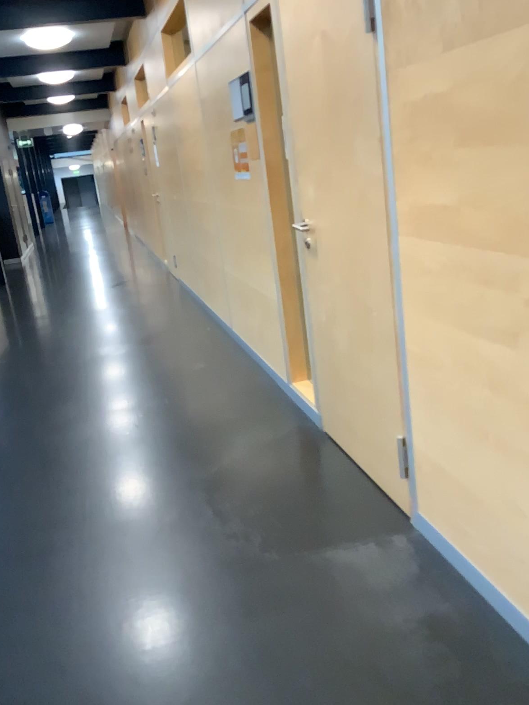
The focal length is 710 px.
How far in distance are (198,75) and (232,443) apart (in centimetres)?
262

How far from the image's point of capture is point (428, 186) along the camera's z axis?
2042 millimetres

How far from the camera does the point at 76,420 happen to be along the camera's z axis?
13.6 ft

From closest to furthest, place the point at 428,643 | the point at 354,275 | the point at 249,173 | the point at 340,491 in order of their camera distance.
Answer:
1. the point at 428,643
2. the point at 354,275
3. the point at 340,491
4. the point at 249,173

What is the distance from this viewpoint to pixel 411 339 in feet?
7.76

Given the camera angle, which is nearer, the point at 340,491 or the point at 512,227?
the point at 512,227

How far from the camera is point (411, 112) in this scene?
2.05 meters

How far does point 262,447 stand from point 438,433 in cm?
132

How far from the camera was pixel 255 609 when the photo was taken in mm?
2240

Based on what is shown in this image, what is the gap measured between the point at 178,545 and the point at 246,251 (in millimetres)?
2223

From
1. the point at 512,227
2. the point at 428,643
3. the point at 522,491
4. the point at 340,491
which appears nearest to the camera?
the point at 512,227

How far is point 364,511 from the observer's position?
9.01 feet

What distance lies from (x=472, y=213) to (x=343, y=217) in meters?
0.92

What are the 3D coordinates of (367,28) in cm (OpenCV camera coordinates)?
(32, -100, 220)

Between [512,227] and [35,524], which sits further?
[35,524]

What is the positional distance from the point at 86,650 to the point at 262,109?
2.72m

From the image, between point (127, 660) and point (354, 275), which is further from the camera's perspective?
point (354, 275)

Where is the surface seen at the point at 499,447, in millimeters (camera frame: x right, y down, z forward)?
(628, 254, 1920)

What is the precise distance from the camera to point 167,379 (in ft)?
15.3

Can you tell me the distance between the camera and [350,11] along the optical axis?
2.30 meters

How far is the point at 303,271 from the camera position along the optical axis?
3.45m

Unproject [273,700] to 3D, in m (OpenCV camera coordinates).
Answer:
(0.02, 0.90, 1.86)

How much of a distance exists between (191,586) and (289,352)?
5.68 feet
